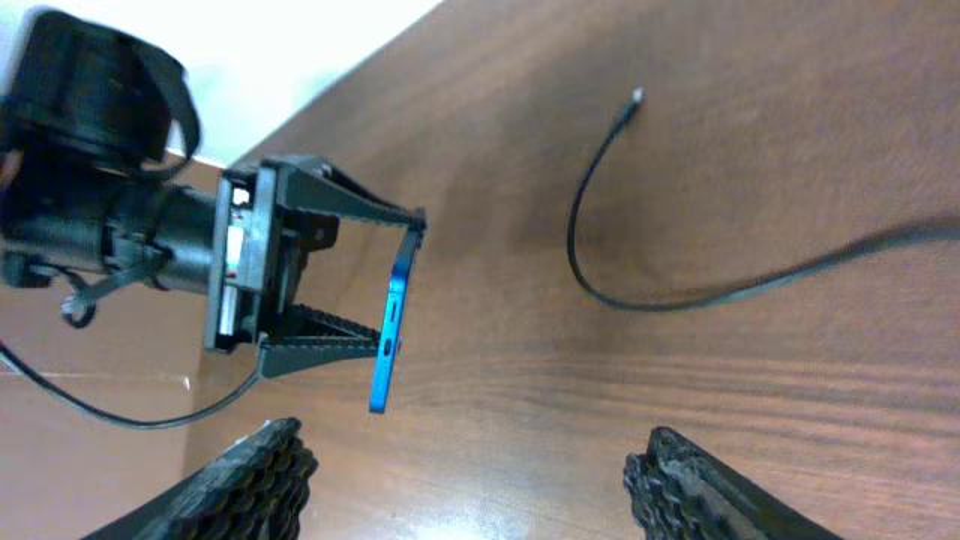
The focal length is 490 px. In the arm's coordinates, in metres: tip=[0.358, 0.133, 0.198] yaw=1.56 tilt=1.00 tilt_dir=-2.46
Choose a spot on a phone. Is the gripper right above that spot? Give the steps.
Phone: at (387, 351)
Where the gripper would land: (775, 422)
Error right in the image ≈ -0.132 m
Error up in the image ≈ 0.034 m
Image right, in the arm's axes = (cos(yaw), sin(yaw)) = (cos(1.56), sin(1.56)) = (0.011, 1.000)
Image up, in the arm's axes = (-sin(yaw), cos(yaw)) = (-1.000, 0.011)
Move = error right * image right + error up * image up = -0.132 * (0.011, 1.000) + 0.034 * (-1.000, 0.011) = (-0.035, -0.132) m
New position = tip + move = (0.358, 0.133) + (-0.035, -0.132) = (0.323, 0.001) m
Distance to move = sqrt((-0.035)^2 + (-0.132)^2) = 0.137 m
Lined up (within 0.02 m)? 0.137 >= 0.02, so no
